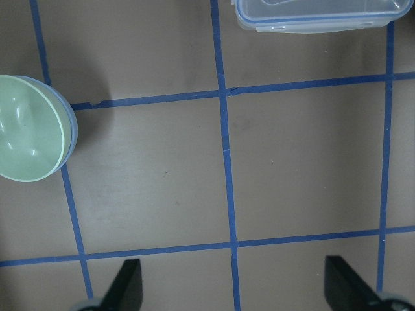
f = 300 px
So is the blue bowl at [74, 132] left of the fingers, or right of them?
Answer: Left
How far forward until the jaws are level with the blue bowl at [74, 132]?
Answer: 24.4 cm
